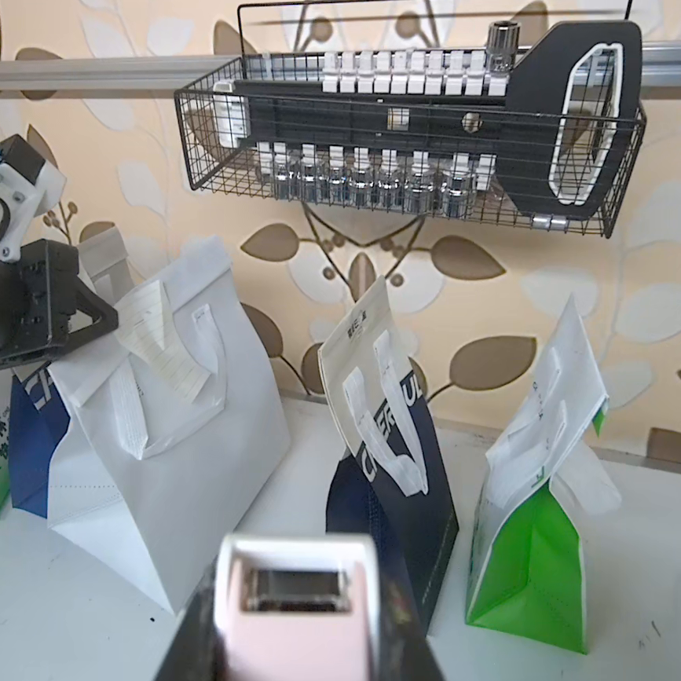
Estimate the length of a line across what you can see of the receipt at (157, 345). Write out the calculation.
Actual span: about 10.6 cm
Edge pixels: (130, 292), (185, 399)
Apparent span = sqrt((185 - 130)^2 + (399 - 292)^2) = 120 px
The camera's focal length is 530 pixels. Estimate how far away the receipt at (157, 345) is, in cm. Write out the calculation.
Depth = focal length * actual span / apparent span = 530 * 10.6 / 120 = 46.8 cm
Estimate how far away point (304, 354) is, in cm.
76.3
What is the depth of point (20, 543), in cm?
59.6
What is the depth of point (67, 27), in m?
0.670
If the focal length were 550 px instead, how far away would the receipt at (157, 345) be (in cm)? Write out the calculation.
Depth = focal length * actual span / apparent span = 550 * 10.6 / 120 = 48.6 cm
